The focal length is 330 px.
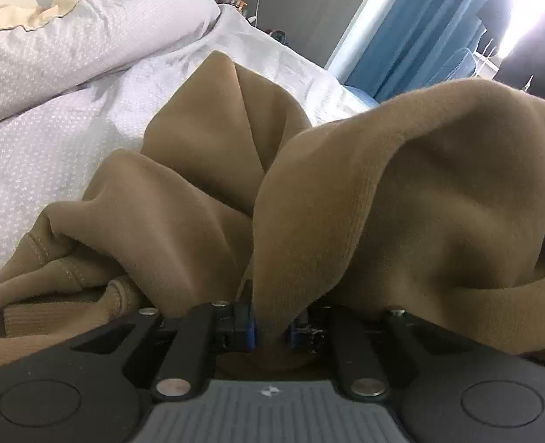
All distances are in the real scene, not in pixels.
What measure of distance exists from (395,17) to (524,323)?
2449mm

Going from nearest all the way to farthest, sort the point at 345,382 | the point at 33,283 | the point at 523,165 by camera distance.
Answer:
the point at 345,382 < the point at 523,165 < the point at 33,283

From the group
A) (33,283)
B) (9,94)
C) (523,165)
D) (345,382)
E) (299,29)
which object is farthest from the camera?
(299,29)

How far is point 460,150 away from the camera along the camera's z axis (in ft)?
0.29

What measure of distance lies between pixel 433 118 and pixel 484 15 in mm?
2181

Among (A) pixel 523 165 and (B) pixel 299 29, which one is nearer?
(A) pixel 523 165

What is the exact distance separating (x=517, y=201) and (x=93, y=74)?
39.6 cm

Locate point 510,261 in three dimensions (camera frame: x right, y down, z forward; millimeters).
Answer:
(84, 15, 93)

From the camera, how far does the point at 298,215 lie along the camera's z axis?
0.10 meters

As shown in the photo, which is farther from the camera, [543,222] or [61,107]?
[61,107]

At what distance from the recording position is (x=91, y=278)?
154mm

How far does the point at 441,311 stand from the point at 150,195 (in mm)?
142

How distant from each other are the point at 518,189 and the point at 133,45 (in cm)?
42.5

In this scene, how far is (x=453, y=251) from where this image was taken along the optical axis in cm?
9.9

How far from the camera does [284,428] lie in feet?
0.17

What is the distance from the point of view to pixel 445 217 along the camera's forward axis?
0.316 ft

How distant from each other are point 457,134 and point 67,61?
0.34m

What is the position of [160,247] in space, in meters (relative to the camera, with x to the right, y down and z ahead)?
(-0.053, 0.013, 0.148)

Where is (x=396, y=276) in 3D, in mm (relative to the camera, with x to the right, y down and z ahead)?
(40, 18, 99)

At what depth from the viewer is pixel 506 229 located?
9.2 centimetres

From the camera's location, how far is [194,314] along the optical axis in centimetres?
9.6

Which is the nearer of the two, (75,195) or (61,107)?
(75,195)

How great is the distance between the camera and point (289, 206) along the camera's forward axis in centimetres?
9.9
